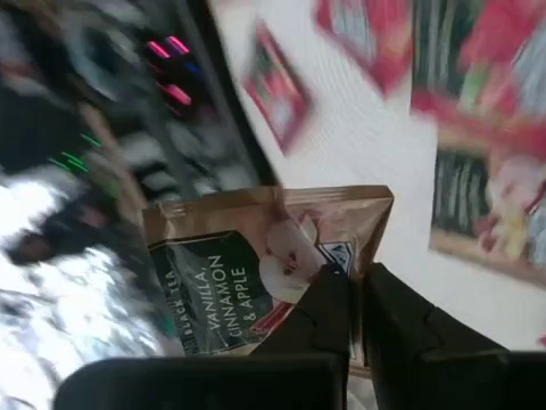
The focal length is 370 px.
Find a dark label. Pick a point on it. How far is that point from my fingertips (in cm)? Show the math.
Where the fingertips would meet: at (347, 273), depth ≈ 11.0 cm
Dark label: at (217, 296), depth ≈ 10.4 cm
Ahead = object depth - fingertip depth = 10.4 - 11.0 = -0.6 cm
Right of the fingertips ≈ -3.7 cm
Down from the fingertips ≈ 0.6 cm
Distance = √(ahead² + right² + down²) = √((-0.6)² + (-3.7)² + 0.6²) = 3.8 cm
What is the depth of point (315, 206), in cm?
9.7
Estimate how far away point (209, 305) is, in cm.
10.5
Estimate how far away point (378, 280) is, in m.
0.09
